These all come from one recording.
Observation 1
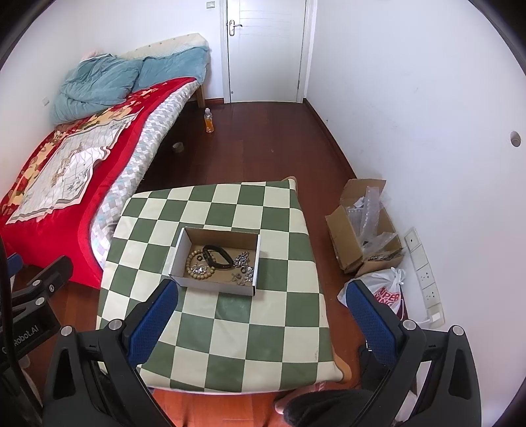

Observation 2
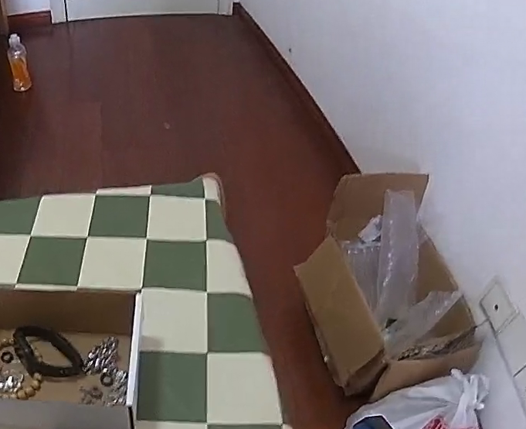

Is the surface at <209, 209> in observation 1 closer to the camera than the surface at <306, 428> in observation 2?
yes
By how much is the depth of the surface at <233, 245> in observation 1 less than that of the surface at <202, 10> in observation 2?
1.928 metres
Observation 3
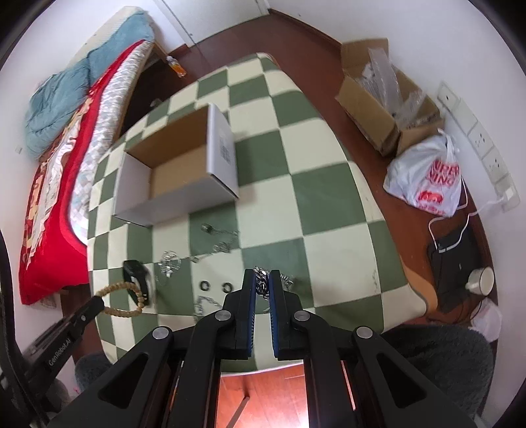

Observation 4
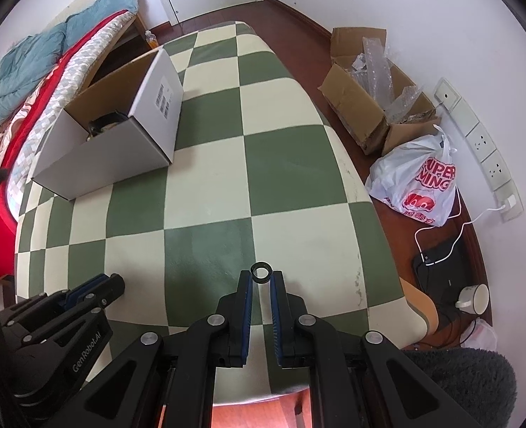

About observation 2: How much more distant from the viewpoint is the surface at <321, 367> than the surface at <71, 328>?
approximately 0.553 metres
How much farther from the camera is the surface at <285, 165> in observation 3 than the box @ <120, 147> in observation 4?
0.104 metres
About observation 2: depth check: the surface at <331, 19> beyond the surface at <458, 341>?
yes
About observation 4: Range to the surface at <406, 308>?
approximately 0.132 metres
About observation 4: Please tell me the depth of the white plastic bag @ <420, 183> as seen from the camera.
approximately 0.453 metres
